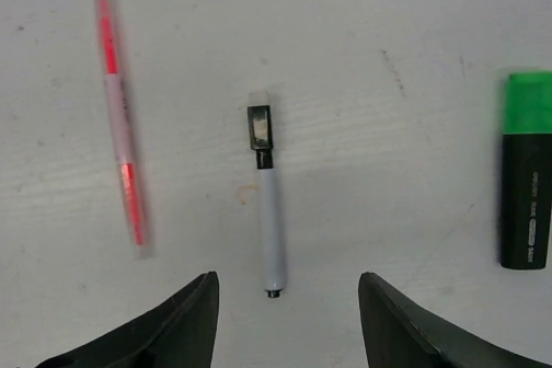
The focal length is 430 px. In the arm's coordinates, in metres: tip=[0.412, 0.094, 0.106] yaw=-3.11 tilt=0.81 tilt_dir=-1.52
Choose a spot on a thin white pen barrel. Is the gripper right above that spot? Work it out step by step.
Thin white pen barrel: pixel (268, 199)
Spot straight below the gripper: (292, 232)
Offset right in the picture ≈ -0.013 m
Offset up in the picture ≈ 0.018 m
Picture right, in the arm's axes = (cos(yaw), sin(yaw)) = (cos(-3.11), sin(-3.11)) = (-1.000, -0.032)
Picture up, in the arm's axes = (-sin(yaw), cos(yaw)) = (0.032, -1.000)
Move = offset right · picture right + offset up · picture up = -0.013 · (-1.000, -0.032) + 0.018 · (0.032, -1.000) = (0.014, -0.018) m
New position = tip + move = (0.412, 0.094) + (0.014, -0.018) = (0.426, 0.076) m
Length of the move = √(0.014² + (-0.018)²) = 0.023 m
Lined up (within 0.02 m)? 0.023 ≥ 0.02, so no
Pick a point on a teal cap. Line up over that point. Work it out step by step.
Teal cap: pixel (531, 90)
Spot straight below the gripper: (292, 232)
Offset right in the picture ≈ 0.125 m
Offset up in the picture ≈ 0.077 m
Picture right, in the arm's axes = (cos(yaw), sin(yaw)) = (cos(-3.11), sin(-3.11)) = (-1.000, -0.032)
Picture up, in the arm's axes = (-sin(yaw), cos(yaw)) = (0.032, -1.000)
Move = offset right · picture right + offset up · picture up = 0.125 · (-1.000, -0.032) + 0.077 · (0.032, -1.000) = (-0.123, -0.081) m
New position = tip + move = (0.412, 0.094) + (-0.123, -0.081) = (0.289, 0.013) m
Length of the move = √((-0.123)² + (-0.081)²) = 0.147 m
Already lined up (within 0.02 m)? 0.147 ≥ 0.02, so no
